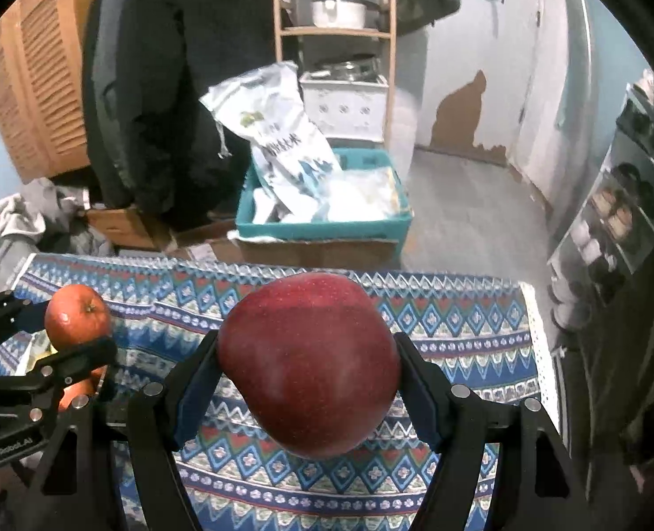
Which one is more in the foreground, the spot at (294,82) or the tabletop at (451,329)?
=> the tabletop at (451,329)
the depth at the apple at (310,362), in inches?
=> 2.8in
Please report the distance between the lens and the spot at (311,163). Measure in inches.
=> 22.3in
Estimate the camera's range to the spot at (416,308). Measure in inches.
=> 14.5in
